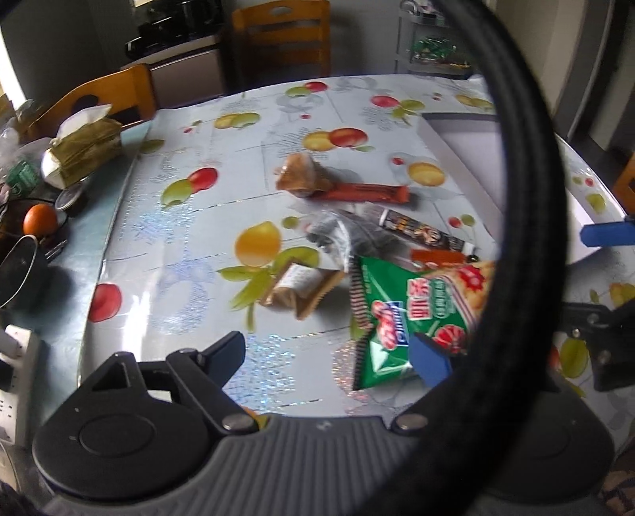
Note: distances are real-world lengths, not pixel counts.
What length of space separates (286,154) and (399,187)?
0.577 ft

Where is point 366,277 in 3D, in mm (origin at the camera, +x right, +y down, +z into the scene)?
(36, 11, 240)

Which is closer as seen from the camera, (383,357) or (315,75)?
(383,357)

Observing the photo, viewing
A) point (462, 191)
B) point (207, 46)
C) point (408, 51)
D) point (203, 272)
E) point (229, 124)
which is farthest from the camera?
point (408, 51)

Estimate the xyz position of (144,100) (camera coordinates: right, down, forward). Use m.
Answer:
(-0.409, -0.377, 0.508)

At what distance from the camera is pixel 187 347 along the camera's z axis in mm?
257

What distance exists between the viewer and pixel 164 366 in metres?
0.087

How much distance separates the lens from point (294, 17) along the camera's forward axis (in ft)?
3.111

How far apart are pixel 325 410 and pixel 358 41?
155.8 centimetres

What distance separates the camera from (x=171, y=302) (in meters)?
0.284

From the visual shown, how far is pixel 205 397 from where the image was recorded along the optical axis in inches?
2.76

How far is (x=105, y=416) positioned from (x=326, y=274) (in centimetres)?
22.8

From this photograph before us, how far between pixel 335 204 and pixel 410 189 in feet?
0.333

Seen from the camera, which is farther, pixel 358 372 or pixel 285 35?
pixel 285 35

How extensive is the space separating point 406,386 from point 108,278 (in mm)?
360

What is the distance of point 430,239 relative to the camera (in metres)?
0.301

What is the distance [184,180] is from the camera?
1.296ft

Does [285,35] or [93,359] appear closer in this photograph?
[93,359]

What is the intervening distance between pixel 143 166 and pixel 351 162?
1.169 ft

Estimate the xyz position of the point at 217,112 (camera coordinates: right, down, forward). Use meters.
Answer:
(-0.211, -0.305, 0.511)

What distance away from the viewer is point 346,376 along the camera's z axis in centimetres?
24.0

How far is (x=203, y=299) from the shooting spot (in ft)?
0.941

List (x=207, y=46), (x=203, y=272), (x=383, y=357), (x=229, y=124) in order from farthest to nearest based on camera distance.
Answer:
(x=207, y=46), (x=229, y=124), (x=203, y=272), (x=383, y=357)
